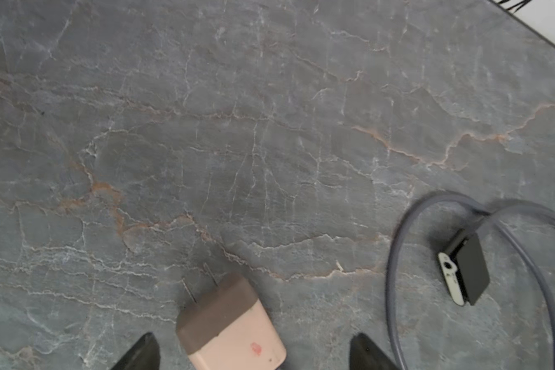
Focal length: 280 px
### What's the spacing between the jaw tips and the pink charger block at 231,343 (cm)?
4.7 cm.

